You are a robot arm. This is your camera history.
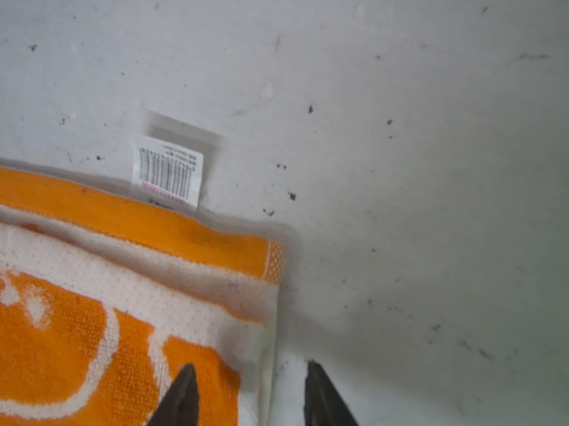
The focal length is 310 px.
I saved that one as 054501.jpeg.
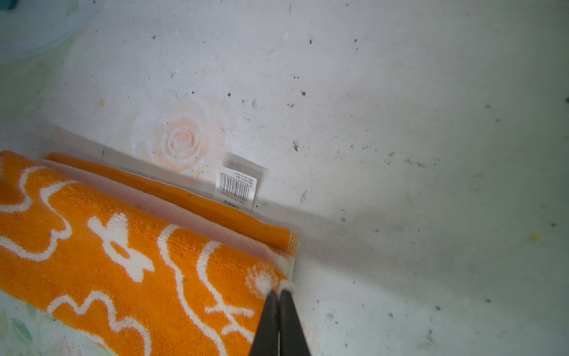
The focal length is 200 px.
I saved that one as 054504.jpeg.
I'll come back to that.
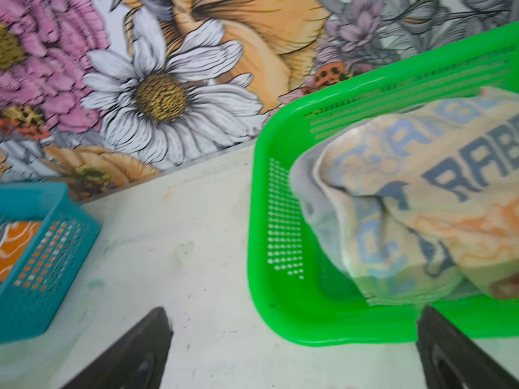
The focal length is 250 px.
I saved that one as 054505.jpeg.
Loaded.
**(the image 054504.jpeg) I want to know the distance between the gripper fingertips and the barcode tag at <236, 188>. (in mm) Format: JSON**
{"answer_mm": 73}

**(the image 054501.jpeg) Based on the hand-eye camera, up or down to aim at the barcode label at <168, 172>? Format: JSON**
{"answer": "up"}

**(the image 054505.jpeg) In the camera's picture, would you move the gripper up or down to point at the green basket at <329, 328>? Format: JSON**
{"answer": "down"}

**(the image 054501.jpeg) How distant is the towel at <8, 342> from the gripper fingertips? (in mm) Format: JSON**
{"answer_mm": 115}

